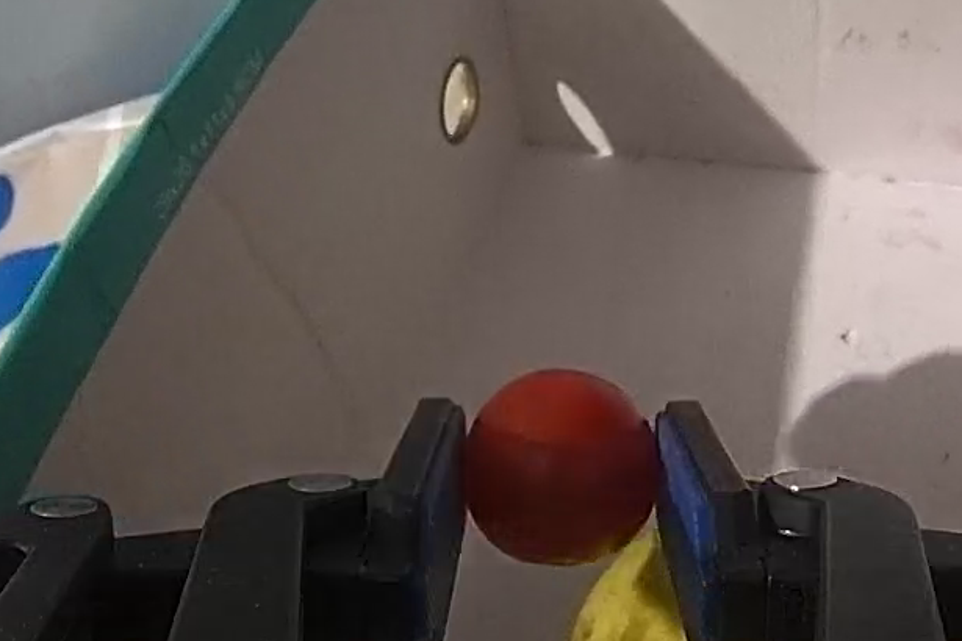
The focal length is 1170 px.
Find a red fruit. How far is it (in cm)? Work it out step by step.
Position in the image: (562, 466)
Opposite edges: (560, 369), (560, 563)
Span in pixels = 563 - 369 = 194 px
Actual span: about 2.3 cm
Depth = focal length * actual span / span in pixels = 1170 * 2.3 / 194 = 13.9 cm
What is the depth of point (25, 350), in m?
0.135
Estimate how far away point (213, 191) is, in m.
0.174
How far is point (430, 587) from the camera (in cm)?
9.9
